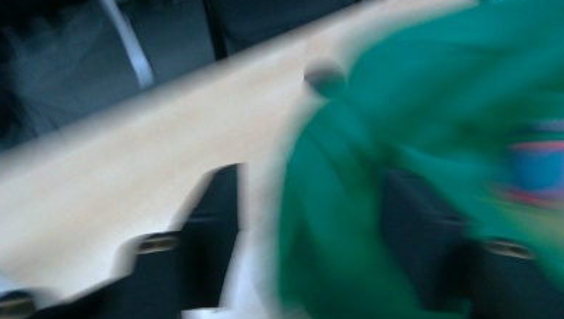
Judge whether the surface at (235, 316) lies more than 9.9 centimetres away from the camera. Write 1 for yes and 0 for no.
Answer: 1
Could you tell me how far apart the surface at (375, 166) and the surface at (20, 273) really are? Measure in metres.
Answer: 0.30 metres
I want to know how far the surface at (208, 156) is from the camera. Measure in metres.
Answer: 0.30 metres
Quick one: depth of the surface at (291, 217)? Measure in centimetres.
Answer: 12 centimetres
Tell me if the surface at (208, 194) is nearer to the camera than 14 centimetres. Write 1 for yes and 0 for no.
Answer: 1
